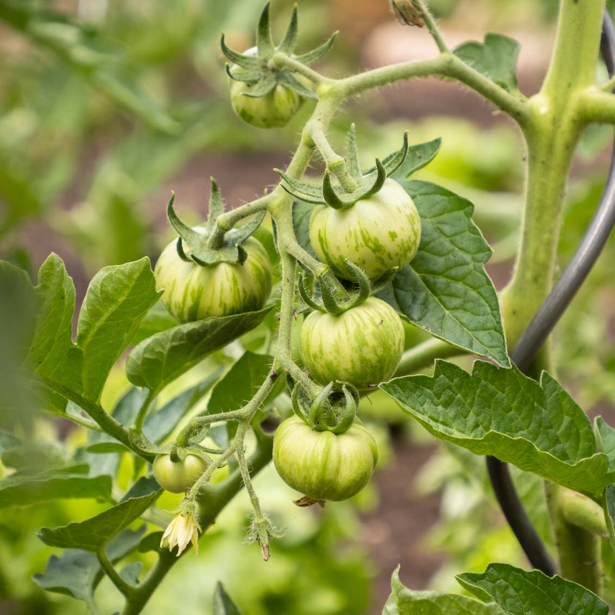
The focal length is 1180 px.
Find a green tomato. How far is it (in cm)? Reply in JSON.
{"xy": [214, 283], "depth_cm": 40.1}
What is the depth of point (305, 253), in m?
0.380
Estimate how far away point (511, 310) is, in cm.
44.9
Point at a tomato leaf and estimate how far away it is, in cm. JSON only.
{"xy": [514, 422], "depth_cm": 40.6}
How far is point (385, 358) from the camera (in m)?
0.374
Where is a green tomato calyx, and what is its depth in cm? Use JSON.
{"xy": [353, 171], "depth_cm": 38.6}
